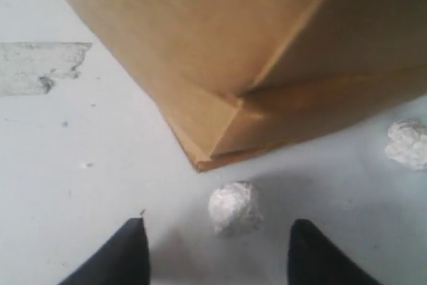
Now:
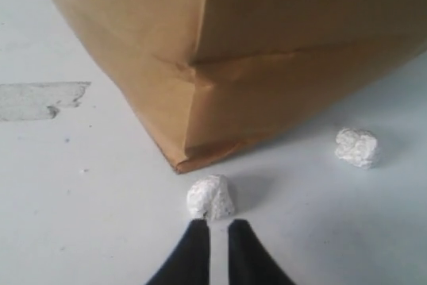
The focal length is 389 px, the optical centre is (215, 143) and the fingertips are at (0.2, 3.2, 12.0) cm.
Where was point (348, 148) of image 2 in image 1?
[404, 148]
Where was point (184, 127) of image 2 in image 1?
[215, 140]
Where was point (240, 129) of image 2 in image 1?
[283, 139]
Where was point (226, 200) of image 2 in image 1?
[256, 216]
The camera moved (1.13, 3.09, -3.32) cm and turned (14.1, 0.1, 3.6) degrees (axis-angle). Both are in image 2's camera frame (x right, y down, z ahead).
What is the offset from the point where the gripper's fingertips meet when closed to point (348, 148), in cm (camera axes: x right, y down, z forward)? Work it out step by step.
In image 1: (404, 148)
Lens distortion: small
With the camera's turn undone = (404, 148) rotated by (-14.1, -0.1, -3.6) degrees = (412, 233)
Parallax in y = 233 − 148 = 85 px
Pixels from centre = 233 − 143 = 90 px
Depth = (focal length × move down − pixels from centre × move ahead) ÷ parallax = (389 × 3.09 − 90 × (-3.32)) ÷ 85 = (1202.01 − (-298.8)) ÷ 85 = 1500.81 ÷ 85 = 17.7 cm
Right of the camera = (x − centre x) × depth ÷ focal length = (348 − 215) × 17.7 ÷ 389 = 6.1 cm
Down from the camera = (y − centre y) × depth ÷ focal length = (148 − 143) × 17.7 ÷ 389 = 0.2 cm
Offset = (right, down, depth) − fingertips = (6.1, 0.2, 17.7) − (0.2, 3.2, 12.0) = (5.9, -3.0, 5.7) cm
Between the fingers? no
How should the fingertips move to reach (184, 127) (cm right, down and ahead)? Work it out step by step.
In image 1: (215, 140)
Lens distortion: small
With the camera's turn undone = (215, 140) rotated by (-14.1, -0.1, -3.6) degrees = (217, 237)
Parallax in y = 237 − 127 = 110 px
Pixels from centre = 237 − 143 = 94 px
Depth = (focal length × move down − pixels from centre × move ahead) ÷ parallax = (389 × 3.09 − 94 × (-3.32)) ÷ 110 = (1202.01 − (-312.08)) ÷ 110 = 1514.09 ÷ 110 = 13.8 cm
Right of the camera = (x − centre x) × depth ÷ focal length = (184 − 215) × 13.8 ÷ 389 = -1.1 cm
Down from the camera = (y − centre y) × depth ÷ focal length = (127 − 143) × 13.8 ÷ 389 = -0.6 cm
Offset = (right, down, depth) − fingertips = (-1.1, -0.6, 13.8) − (0.2, 3.2, 12.0) = (-1.3, -3.8, 1.8) cm
Between the fingers? no
